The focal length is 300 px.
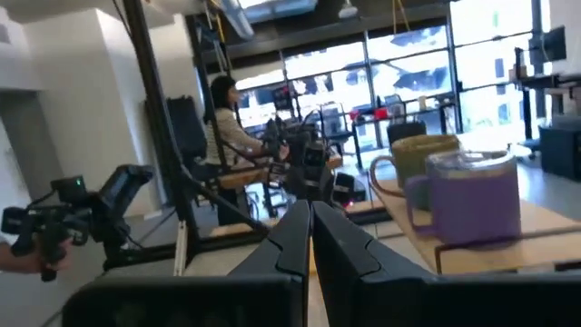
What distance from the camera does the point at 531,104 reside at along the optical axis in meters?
3.901

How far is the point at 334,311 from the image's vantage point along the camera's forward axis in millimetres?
80

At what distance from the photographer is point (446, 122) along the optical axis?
175.42 inches

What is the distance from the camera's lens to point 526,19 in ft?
12.824

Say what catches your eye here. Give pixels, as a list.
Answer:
- table (419, 218)

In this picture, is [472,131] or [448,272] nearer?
[448,272]

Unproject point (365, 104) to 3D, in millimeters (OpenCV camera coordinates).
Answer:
(1166, -918, 4579)

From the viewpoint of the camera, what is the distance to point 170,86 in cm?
452.8

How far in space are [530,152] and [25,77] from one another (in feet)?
21.530

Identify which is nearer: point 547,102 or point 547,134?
point 547,134

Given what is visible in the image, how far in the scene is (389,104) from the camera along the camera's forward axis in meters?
4.543

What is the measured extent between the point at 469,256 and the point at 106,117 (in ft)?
15.145

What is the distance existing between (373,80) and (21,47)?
4.836 meters

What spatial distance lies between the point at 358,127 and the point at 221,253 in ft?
13.433

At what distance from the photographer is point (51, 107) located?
156.52 inches

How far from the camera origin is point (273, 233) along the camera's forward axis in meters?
0.077

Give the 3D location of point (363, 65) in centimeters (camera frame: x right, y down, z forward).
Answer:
(111.8, -148.3, 449.3)

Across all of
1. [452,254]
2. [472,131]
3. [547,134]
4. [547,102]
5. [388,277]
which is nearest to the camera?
[388,277]
